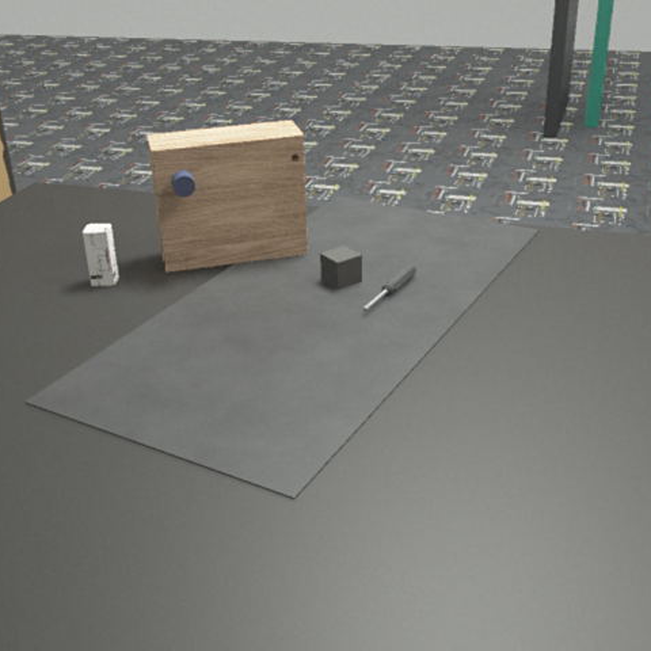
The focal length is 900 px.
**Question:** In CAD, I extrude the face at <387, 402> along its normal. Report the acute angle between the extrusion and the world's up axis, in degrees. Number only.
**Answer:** 7

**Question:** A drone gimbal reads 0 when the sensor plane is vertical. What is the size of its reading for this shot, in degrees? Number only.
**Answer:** 28

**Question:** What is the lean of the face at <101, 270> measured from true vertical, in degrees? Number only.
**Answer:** 0

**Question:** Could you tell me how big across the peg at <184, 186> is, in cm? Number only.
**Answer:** 3

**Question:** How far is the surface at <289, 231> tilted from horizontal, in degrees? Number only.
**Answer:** 90

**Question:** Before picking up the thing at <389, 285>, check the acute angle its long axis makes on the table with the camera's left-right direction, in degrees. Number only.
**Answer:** 60

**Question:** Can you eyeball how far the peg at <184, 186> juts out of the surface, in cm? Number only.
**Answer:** 2

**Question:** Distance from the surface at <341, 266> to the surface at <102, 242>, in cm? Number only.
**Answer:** 29

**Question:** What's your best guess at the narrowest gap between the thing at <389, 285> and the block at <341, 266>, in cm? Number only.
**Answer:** 4

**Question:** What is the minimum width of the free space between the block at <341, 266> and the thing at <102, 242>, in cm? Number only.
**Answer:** 26

